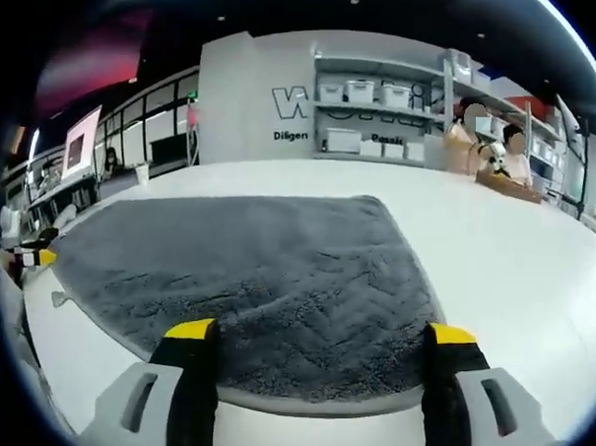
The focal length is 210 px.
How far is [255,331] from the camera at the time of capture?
11.1cm

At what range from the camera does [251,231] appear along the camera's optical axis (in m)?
0.245

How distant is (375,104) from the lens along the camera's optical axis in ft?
5.787

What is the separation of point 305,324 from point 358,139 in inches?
94.07

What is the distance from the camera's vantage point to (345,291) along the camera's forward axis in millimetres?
142

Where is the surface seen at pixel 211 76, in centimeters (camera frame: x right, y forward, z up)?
(-131.4, 230.4, 214.7)

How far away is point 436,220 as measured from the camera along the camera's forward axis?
0.277m

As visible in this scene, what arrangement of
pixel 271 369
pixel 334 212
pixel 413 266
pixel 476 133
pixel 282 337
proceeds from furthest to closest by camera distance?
pixel 476 133
pixel 334 212
pixel 413 266
pixel 282 337
pixel 271 369

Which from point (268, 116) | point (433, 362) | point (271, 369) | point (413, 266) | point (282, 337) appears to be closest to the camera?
point (433, 362)

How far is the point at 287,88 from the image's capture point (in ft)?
7.837

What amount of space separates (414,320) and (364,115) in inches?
110.71

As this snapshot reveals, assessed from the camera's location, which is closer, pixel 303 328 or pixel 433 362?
pixel 433 362

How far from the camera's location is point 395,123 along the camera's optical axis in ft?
7.632

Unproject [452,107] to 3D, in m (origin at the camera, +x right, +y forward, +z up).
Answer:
(1.666, 1.566, 1.312)

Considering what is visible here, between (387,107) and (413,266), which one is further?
(387,107)

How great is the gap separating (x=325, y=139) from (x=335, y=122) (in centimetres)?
40.4

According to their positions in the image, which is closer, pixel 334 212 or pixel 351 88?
pixel 334 212

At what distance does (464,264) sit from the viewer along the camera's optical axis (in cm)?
16.4

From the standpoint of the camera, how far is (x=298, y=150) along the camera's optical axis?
2706 mm

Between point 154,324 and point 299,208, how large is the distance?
0.820 ft

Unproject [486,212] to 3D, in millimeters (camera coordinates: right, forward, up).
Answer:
(410, 319, 29)

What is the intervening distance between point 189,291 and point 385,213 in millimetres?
272

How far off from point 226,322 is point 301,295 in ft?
0.184
